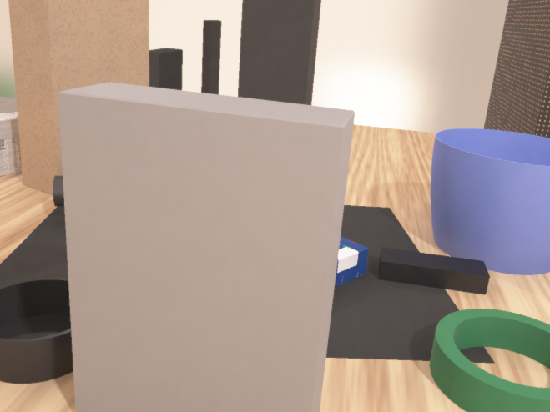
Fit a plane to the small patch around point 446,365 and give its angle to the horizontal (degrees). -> 90
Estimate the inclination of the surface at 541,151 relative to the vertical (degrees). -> 2
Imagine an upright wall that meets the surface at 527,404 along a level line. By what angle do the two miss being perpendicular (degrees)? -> 90
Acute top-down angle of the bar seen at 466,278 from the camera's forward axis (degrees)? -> 81
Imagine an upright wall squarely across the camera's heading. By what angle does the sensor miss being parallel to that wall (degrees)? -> 19
